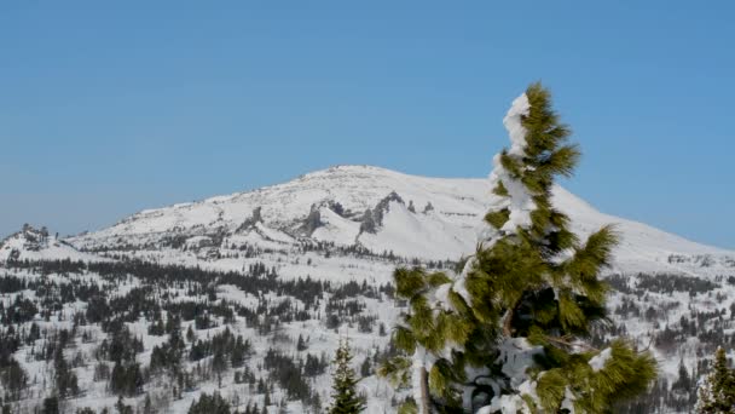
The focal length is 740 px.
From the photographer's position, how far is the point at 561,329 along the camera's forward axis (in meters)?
12.0

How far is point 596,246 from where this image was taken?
11383mm

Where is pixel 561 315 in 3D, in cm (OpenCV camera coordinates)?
(305, 170, 1167)

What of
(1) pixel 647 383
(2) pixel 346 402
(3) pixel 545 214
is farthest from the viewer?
(2) pixel 346 402

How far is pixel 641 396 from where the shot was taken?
994 centimetres

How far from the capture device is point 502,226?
38.5 ft

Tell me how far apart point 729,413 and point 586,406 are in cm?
2827

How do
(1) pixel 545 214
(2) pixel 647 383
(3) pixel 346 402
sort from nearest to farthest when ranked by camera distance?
(2) pixel 647 383 → (1) pixel 545 214 → (3) pixel 346 402

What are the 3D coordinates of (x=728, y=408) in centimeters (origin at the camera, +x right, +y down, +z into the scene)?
(1652, 921, 3403)

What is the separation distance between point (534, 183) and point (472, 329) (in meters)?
2.69

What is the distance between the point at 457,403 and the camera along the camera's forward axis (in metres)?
11.3

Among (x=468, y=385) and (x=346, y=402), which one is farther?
(x=346, y=402)

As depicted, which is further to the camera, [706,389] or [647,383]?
[706,389]

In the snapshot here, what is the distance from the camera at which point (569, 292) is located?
1163 centimetres

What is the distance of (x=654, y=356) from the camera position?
967cm

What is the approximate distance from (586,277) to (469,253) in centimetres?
184

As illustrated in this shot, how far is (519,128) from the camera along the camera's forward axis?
11906mm

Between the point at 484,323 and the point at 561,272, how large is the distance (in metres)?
1.71

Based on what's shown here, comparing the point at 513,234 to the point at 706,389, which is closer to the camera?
the point at 513,234

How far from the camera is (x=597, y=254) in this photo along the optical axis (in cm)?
1136

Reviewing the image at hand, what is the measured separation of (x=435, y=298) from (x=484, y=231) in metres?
1.96

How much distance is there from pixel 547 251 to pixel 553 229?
1.19 feet

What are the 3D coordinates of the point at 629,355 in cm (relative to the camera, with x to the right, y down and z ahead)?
(336, 190, 953)
